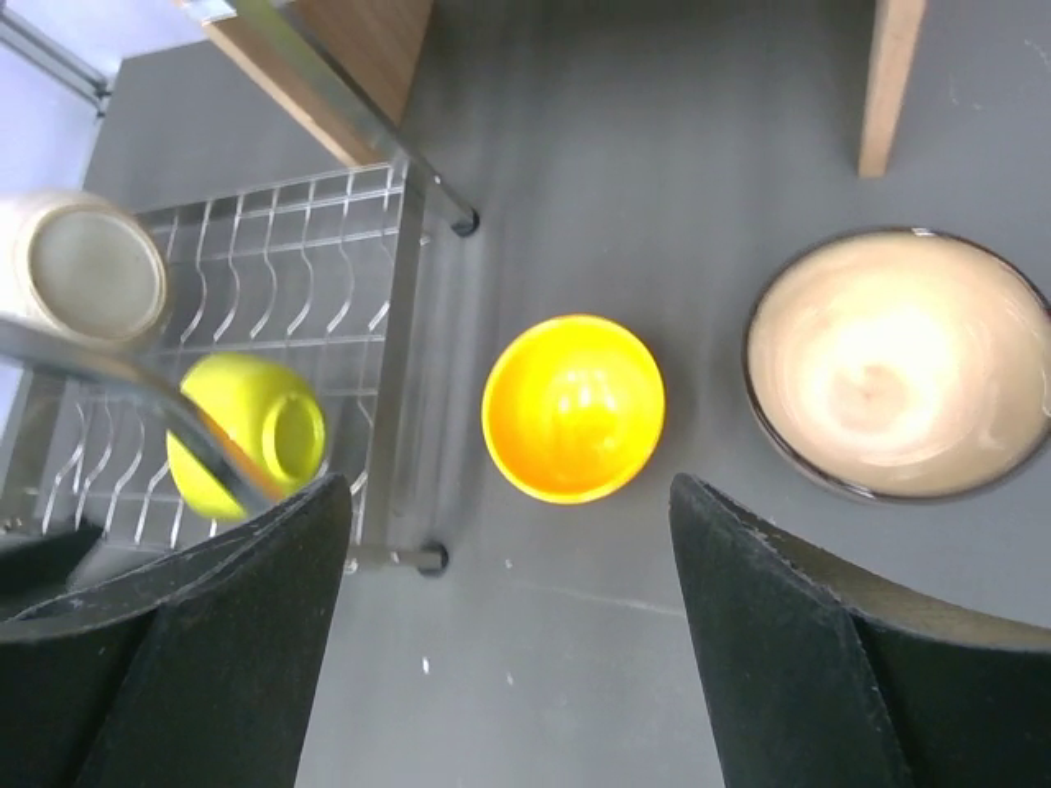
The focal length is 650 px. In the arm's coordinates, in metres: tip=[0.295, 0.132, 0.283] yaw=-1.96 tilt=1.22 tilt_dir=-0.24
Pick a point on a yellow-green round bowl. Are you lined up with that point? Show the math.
Yellow-green round bowl: at (575, 389)
Spot straight below the gripper: (681, 564)
Error right in the picture ≈ -0.054 m
Error up in the picture ≈ 0.108 m
Picture right, in the arm's axes = (cos(yaw), sin(yaw)) = (cos(-1.96), sin(-1.96)) = (-0.379, -0.925)
Picture up, in the arm's axes = (-sin(yaw), cos(yaw)) = (0.925, -0.379)
Move = error right · picture right + error up · picture up = -0.054 · (-0.379, -0.925) + 0.108 · (0.925, -0.379) = (0.120, 0.009) m
New position = tip + move = (0.295, 0.132) + (0.120, 0.009) = (0.415, 0.141) m
Length of the move = √(0.120² + 0.009²) = 0.120 m
Lined up (within 0.02 m)? 0.120 ≥ 0.02, so no
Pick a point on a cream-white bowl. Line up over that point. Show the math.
Cream-white bowl: at (899, 343)
Spot straight below the gripper: (681, 564)
Error right in the picture ≈ 0.125 m
Error up in the picture ≈ 0.100 m
Picture right, in the arm's axes = (cos(yaw), sin(yaw)) = (cos(-1.96), sin(-1.96)) = (-0.379, -0.925)
Picture up, in the arm's axes = (-sin(yaw), cos(yaw)) = (0.925, -0.379)
Move = error right · picture right + error up · picture up = 0.125 · (-0.379, -0.925) + 0.100 · (0.925, -0.379) = (0.045, -0.154) m
New position = tip + move = (0.295, 0.132) + (0.045, -0.154) = (0.340, -0.022) m
Length of the move = √(0.045² + (-0.154)²) = 0.160 m
Lined up before moving (within 0.02 m)? 0.160 ≥ 0.02, so no
